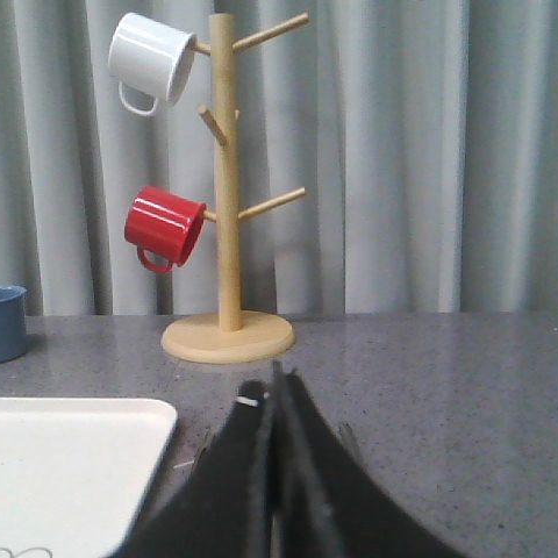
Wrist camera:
[request] For a two-finger grasp, how wide is the red mug seen at (x=163, y=227)?
A: 78mm
B: 39mm
[reply] A: 78mm
[request] Need depth of the white mug seen at (x=151, y=58) from the camera.
A: 1079mm
B: 539mm
[reply] B: 539mm
[request] What depth would a depth sensor at the camera report for the wooden mug tree?
A: 429mm
B: 614mm
C: 300mm
D: 878mm
[reply] B: 614mm
